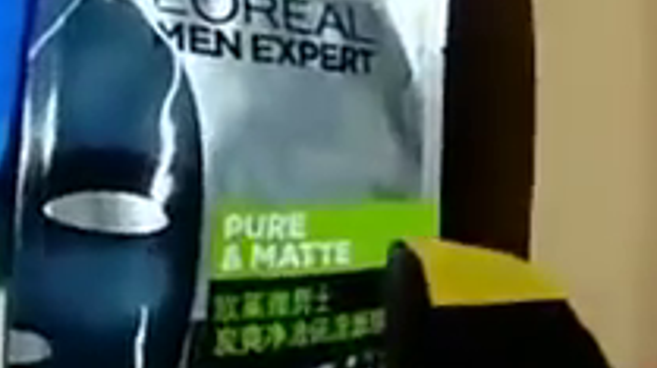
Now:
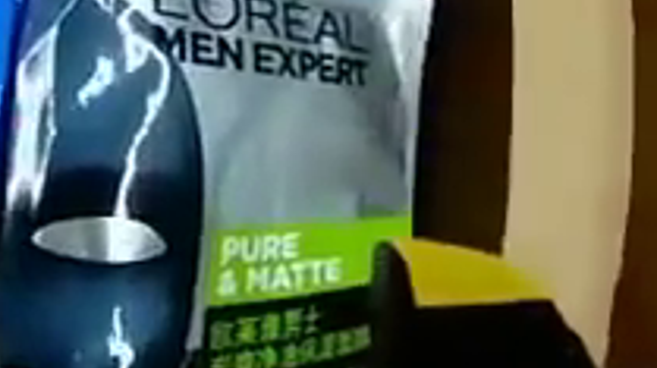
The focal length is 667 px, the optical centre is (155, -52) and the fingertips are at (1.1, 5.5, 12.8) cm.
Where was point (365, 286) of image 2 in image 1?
[379, 271]
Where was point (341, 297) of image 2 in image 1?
[353, 278]
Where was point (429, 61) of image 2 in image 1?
[450, 52]
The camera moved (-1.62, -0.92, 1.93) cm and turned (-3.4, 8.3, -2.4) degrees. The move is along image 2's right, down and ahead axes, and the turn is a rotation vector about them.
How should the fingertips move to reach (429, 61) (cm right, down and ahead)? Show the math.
Match in image 1: (450, 52)
Lens distortion: too large to triangulate
Estimated depth: about 18.3 cm
Right of the camera: about 8.1 cm
Down from the camera: about 3.3 cm
Offset = (right, down, depth) - fingertips = (8.1, 3.3, 18.3) - (1.1, 5.5, 12.8) = (7.0, -2.2, 5.5) cm
Would closing now pinch that exact spot? no
